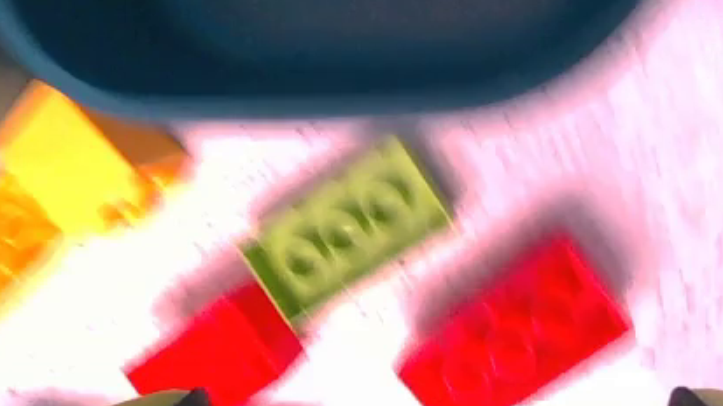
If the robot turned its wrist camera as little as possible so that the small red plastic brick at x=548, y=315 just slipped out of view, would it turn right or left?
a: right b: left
b
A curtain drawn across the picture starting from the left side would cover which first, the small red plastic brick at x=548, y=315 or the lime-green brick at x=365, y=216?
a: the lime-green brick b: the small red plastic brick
a
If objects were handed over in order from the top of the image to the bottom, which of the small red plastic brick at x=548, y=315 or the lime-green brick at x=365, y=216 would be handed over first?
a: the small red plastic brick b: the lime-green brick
b
